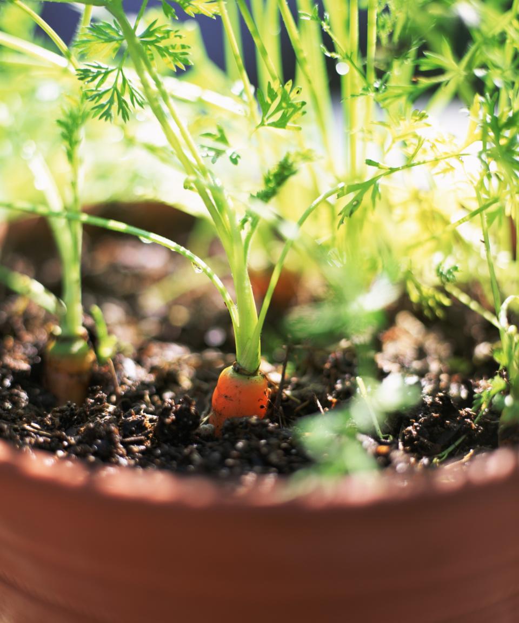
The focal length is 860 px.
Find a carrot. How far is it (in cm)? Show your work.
Position in the image: (238, 396)
Edges: (209, 417), (266, 377)
Span in the image = √((266 - 209)² + (417 - 377)²) = 70 px
True span ≈ 2.8 cm
Depth = focal length × true span / span in the image = 860 × 2.8 / 70 = 34.4 cm
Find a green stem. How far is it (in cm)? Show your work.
Position in the image: (164, 121)
Edges: (113, 5), (227, 250)
Span in the image = √((227 - 113)² + (250 - 5)²) = 270 px
True span ≈ 9.8 cm
Depth = focal length × true span / span in the image = 860 × 9.8 / 270 = 31.2 cm
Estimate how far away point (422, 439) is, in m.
0.335
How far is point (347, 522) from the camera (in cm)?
25.5
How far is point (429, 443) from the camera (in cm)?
33.3
